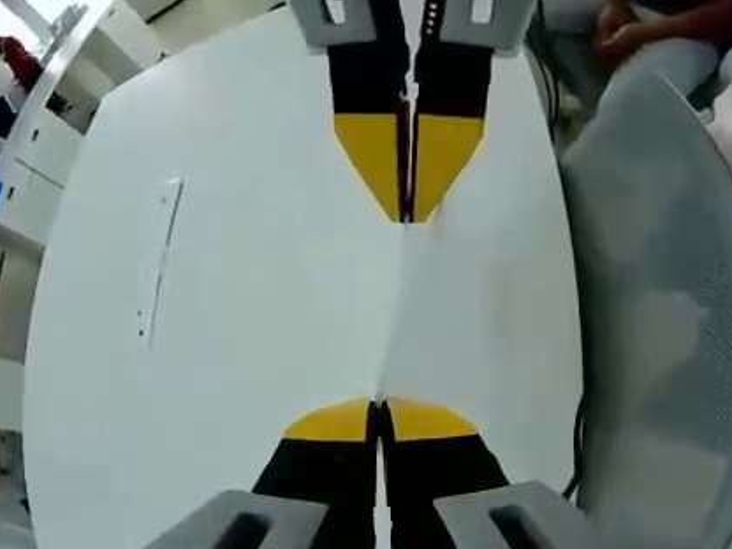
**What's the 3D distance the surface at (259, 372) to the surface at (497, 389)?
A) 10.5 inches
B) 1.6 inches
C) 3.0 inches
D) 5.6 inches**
A

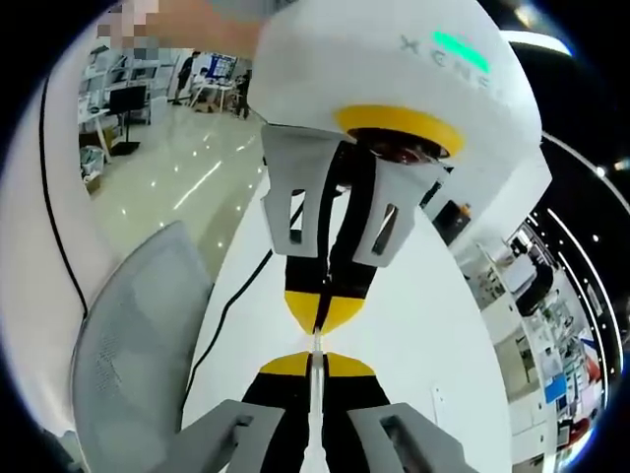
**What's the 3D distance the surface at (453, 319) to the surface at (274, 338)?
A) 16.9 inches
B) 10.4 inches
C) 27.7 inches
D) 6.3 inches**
C

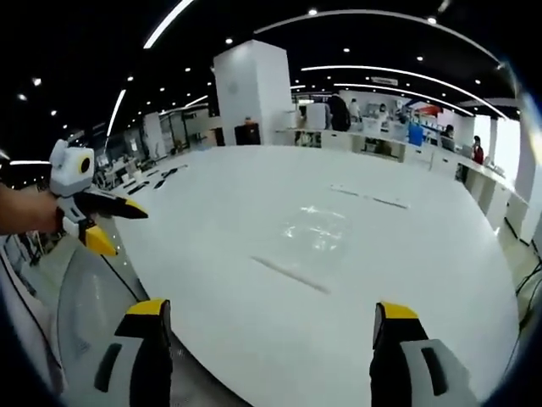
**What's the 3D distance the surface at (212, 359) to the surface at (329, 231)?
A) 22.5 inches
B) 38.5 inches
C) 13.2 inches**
C

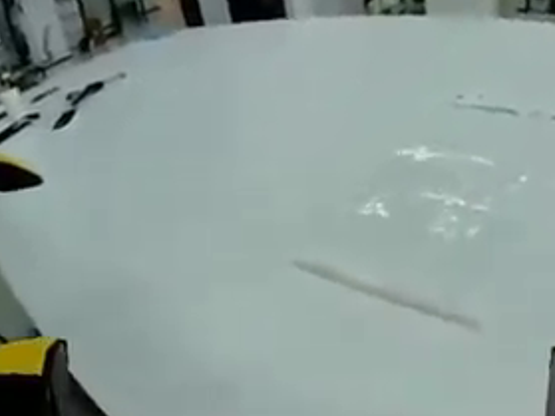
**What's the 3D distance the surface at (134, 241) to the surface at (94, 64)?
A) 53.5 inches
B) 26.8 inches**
A

